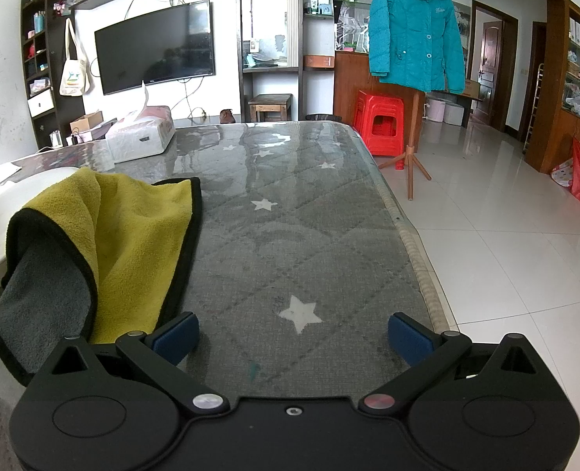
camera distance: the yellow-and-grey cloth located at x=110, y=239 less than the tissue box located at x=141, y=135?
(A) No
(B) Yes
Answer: B
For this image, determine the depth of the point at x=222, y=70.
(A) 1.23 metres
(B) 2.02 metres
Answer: B
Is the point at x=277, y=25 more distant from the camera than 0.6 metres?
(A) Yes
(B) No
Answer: A
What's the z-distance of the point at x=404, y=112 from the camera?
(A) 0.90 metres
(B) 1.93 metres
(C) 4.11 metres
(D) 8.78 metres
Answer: B
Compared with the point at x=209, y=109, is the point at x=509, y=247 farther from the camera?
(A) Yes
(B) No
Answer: B
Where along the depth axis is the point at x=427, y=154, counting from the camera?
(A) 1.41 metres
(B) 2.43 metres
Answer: B
